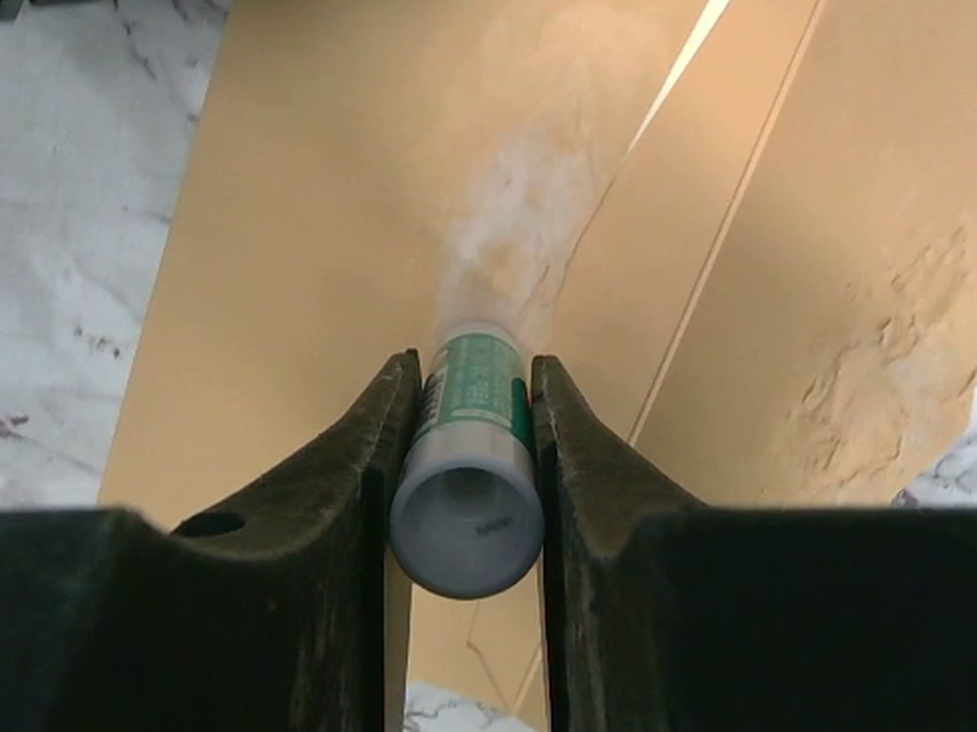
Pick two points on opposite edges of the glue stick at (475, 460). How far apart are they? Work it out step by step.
Actual size ≈ 1.7 cm
Edge pixels: (406, 460), (532, 460)
Apparent size = 532 - 406 = 126 px
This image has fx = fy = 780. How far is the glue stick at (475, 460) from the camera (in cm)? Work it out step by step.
Distance from the camera = focal length × actual size / apparent size = 780 × 1.7 / 126 = 10.5 cm
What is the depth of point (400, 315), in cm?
16.9
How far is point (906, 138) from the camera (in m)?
0.160
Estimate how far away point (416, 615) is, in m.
0.186
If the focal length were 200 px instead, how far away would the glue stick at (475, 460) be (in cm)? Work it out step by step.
Distance from the camera = focal length × actual size / apparent size = 200 × 1.7 / 126 = 2.7 cm
